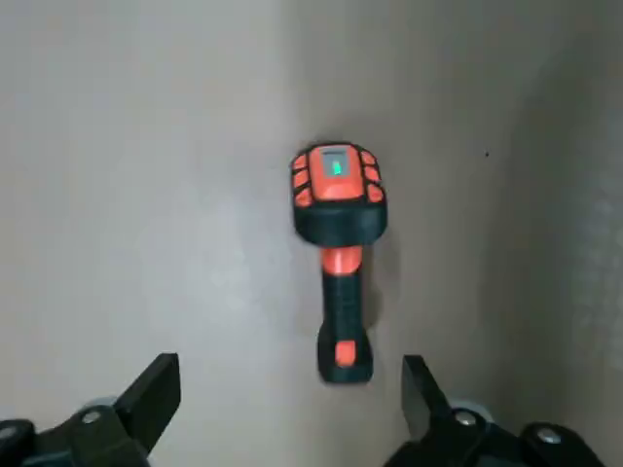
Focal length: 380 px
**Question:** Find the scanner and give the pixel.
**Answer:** (337,242)

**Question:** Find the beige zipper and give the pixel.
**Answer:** not in this picture

